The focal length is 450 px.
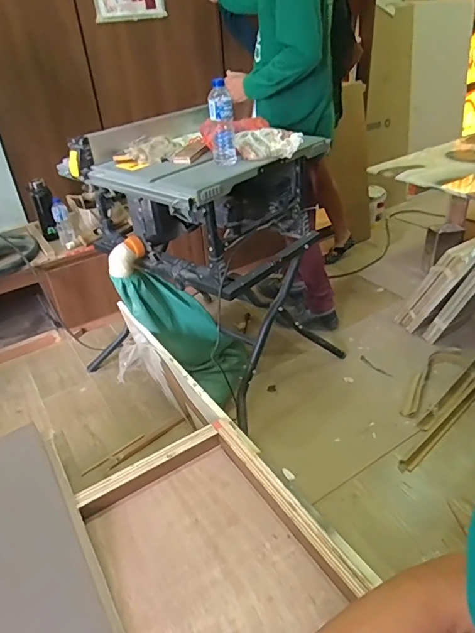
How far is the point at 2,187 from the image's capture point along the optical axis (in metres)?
2.032

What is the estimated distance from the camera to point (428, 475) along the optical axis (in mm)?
1404

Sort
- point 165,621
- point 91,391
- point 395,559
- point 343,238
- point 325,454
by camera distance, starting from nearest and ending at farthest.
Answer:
point 165,621
point 395,559
point 325,454
point 91,391
point 343,238

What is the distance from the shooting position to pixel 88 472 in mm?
1487

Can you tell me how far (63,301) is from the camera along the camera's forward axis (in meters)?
2.056

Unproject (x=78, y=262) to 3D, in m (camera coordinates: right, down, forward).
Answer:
(-0.719, -0.246, 2.029)

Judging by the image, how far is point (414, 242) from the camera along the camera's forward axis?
2448 mm

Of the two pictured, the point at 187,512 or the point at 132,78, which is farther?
the point at 132,78

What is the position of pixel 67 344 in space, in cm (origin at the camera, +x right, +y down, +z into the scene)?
(-80.2, 13.2, 211.1)

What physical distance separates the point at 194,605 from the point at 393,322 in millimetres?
1518

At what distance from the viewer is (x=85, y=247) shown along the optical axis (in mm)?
2016

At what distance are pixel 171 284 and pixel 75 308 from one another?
87.7 cm

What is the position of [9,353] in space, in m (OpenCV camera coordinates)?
(-1.063, 0.171, 2.084)

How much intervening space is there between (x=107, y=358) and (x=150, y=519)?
1.130m

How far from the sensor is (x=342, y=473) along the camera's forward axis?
1.410 metres

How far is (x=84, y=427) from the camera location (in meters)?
1.695

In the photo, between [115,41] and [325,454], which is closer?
[325,454]

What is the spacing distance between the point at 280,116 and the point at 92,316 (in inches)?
51.41

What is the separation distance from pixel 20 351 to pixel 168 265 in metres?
1.112

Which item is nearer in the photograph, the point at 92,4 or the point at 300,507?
the point at 300,507

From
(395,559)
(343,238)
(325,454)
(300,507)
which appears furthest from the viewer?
(343,238)

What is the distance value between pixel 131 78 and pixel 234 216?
4.180ft

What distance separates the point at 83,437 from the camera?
1.642 meters
